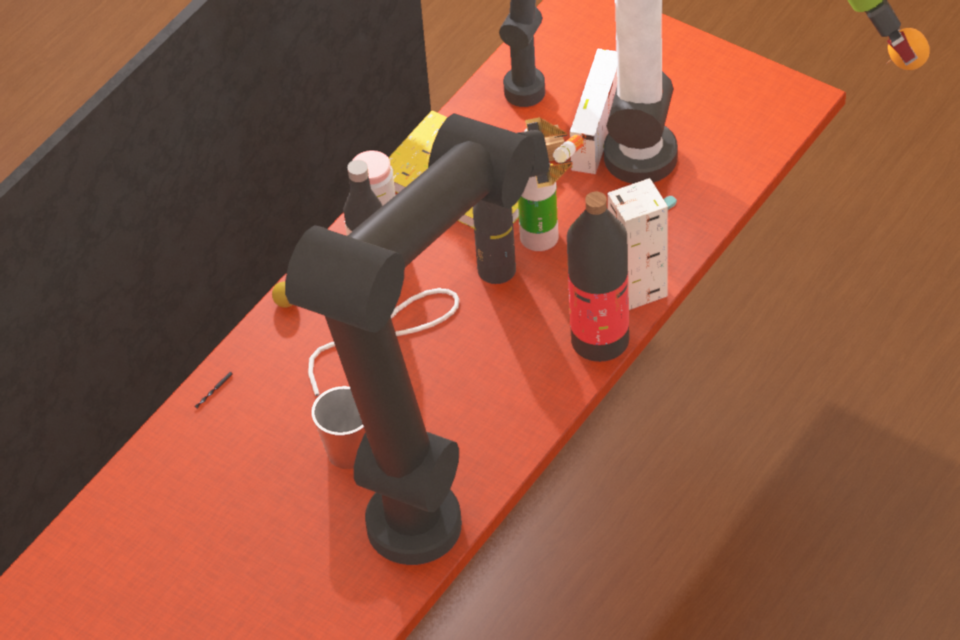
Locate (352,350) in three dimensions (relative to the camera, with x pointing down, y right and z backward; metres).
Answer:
(0.039, -0.161, -3.496)

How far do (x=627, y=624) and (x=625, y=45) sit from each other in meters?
1.04

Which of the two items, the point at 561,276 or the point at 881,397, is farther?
the point at 881,397

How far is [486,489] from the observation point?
399.5cm

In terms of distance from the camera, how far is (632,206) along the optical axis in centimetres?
406.0

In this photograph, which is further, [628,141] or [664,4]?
[664,4]

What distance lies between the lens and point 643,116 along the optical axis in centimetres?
425.3

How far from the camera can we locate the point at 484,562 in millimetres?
4736

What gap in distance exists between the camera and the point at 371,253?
133.01 inches

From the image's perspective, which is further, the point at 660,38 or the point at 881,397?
the point at 881,397

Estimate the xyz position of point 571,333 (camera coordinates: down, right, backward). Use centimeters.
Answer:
(2.0, 13.7, -413.8)

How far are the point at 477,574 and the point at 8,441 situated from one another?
836 mm

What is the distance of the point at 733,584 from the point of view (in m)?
4.68

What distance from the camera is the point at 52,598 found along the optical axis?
12.833 ft

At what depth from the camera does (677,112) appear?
4.46m

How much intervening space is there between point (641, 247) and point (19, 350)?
1.01 metres

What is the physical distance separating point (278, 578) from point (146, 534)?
21.2 cm

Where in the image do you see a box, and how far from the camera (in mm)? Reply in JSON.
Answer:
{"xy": [595, 112], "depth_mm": 4347}
